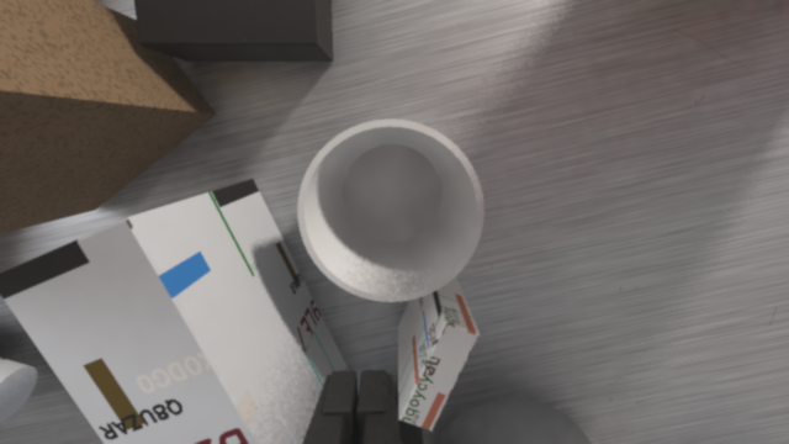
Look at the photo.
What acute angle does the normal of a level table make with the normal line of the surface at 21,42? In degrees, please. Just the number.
90
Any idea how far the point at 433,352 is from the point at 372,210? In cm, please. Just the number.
8.5
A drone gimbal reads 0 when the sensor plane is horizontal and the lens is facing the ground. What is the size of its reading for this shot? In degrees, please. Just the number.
13
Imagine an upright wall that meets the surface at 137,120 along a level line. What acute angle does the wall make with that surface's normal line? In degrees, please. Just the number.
90
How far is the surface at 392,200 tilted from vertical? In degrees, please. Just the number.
90
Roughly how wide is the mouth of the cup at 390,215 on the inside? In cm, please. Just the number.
6.7
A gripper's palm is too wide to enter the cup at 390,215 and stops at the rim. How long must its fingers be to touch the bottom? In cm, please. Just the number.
5.3
